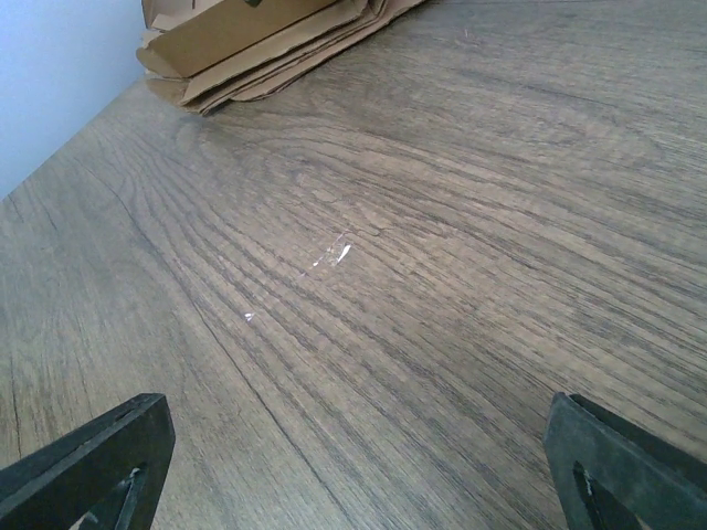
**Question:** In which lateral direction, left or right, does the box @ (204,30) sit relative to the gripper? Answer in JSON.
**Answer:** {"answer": "left"}

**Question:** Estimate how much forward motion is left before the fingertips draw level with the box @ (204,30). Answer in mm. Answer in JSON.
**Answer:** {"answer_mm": 313}

